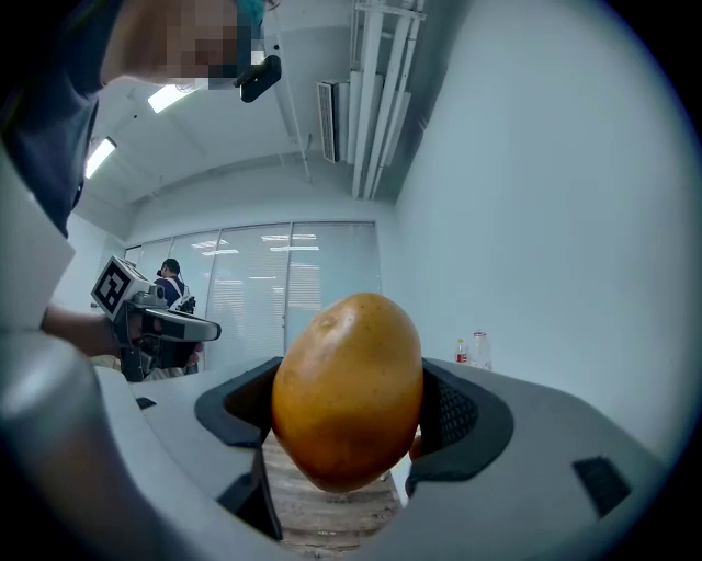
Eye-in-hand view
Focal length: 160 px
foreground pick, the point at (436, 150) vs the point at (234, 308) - The point at (436, 150)
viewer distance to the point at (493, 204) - 0.6 metres
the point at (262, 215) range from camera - 2.1 metres
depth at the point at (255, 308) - 1.8 metres
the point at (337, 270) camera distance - 2.0 metres
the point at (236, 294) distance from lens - 1.9 metres
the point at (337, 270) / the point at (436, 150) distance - 1.6 metres
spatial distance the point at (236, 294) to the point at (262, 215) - 1.2 metres
